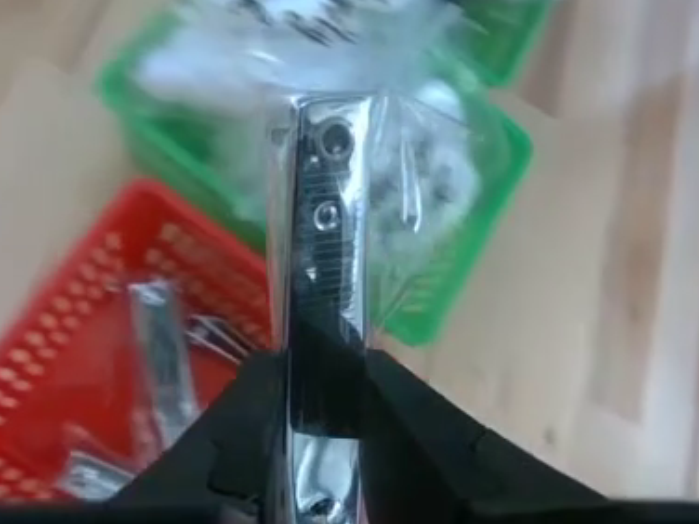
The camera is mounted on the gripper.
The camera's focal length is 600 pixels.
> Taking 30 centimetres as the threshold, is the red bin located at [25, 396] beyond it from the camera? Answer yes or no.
no
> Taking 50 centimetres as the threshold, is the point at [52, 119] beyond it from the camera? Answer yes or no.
no
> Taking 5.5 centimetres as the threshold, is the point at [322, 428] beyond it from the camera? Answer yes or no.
yes
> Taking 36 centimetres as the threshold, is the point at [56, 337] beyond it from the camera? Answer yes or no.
no
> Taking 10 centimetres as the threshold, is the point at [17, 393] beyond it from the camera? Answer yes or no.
yes
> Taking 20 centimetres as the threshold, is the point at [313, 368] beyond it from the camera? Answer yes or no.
no
